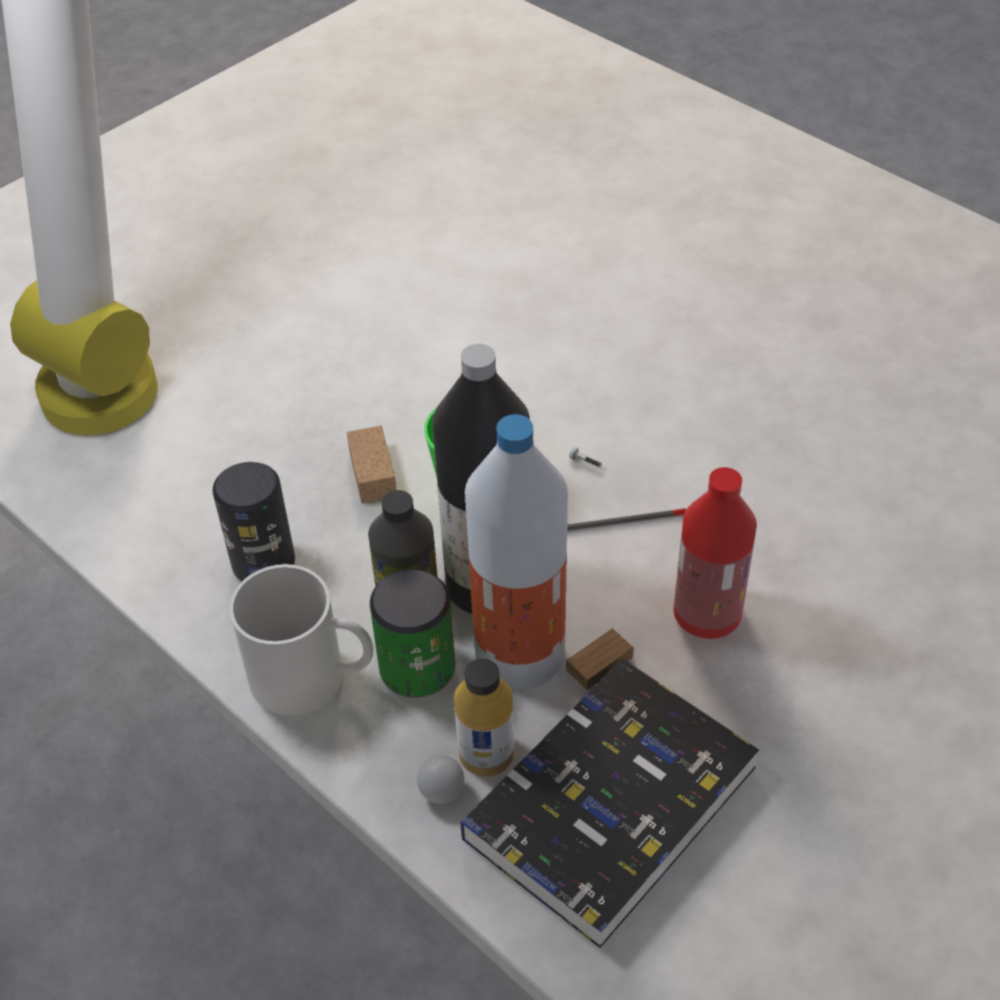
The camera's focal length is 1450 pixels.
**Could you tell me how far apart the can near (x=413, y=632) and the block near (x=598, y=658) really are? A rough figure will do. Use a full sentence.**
A string stretched from the can near (x=413, y=632) to the block near (x=598, y=658) would measure 0.2 m.

